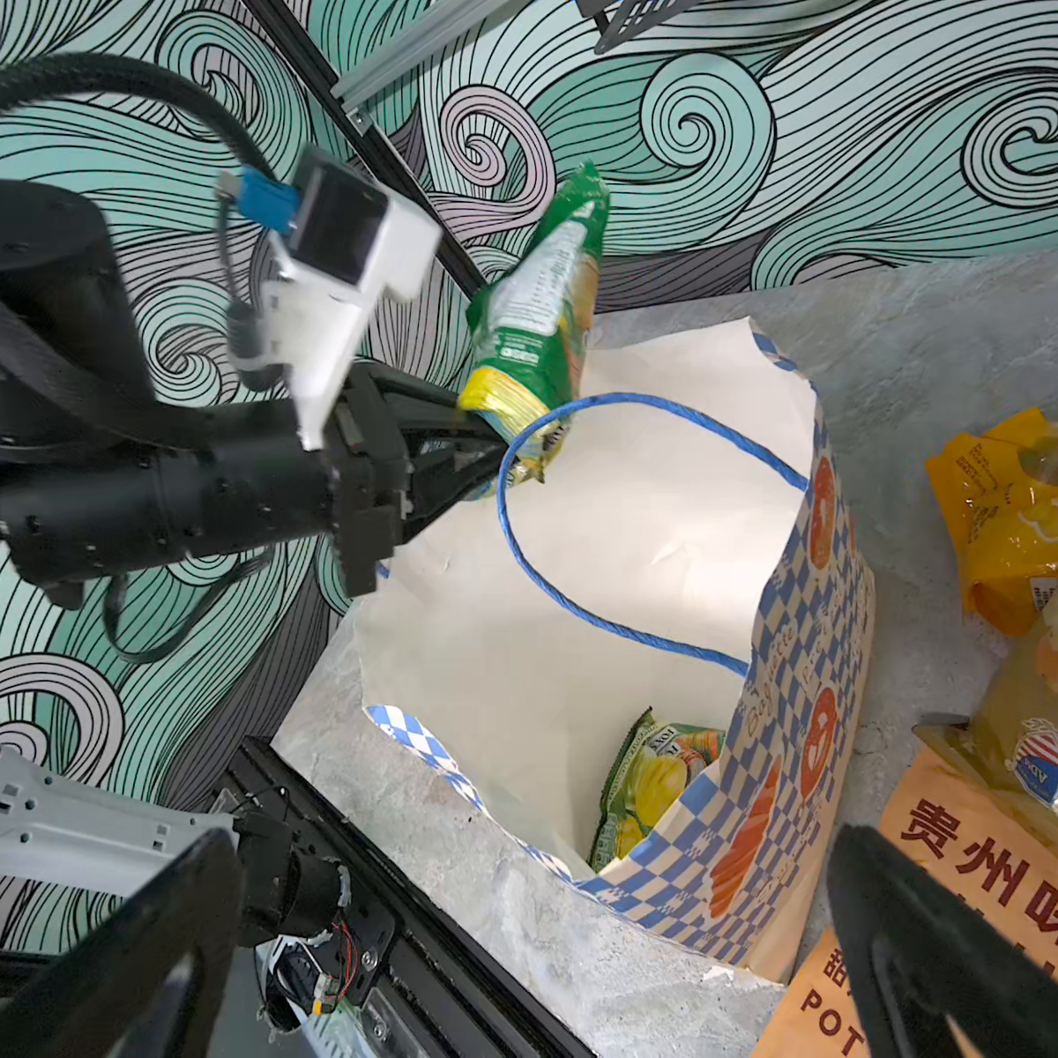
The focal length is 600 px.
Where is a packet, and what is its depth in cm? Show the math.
Position in the image: (538, 294)
Opposite edges: (512, 439), (545, 212)
Size in the image = √((545 − 512)² + (439 − 212)²) = 229 px
Actual size ≈ 10.8 cm
Distance = focal length × actual size ÷ size in the image = 600 × 10.8 ÷ 229 = 28.3 cm
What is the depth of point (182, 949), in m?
0.080
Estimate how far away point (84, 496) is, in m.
0.203
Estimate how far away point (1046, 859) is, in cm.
32.6
